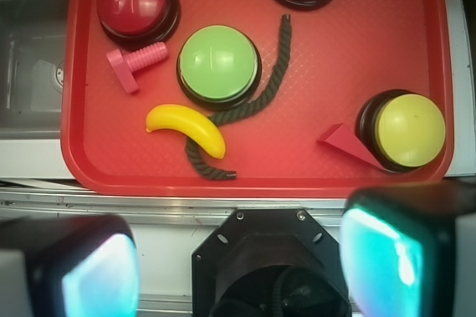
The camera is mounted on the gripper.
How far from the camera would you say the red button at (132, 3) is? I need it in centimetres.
Around 25.5 cm.

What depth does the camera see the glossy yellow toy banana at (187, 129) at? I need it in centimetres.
Estimated at 26.0 cm.

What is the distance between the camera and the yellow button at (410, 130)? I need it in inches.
The camera is 9.9 in from the yellow button at (410, 130).

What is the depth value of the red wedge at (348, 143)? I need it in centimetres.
Roughly 26.8 cm.

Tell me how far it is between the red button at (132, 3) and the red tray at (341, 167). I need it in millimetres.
261 mm

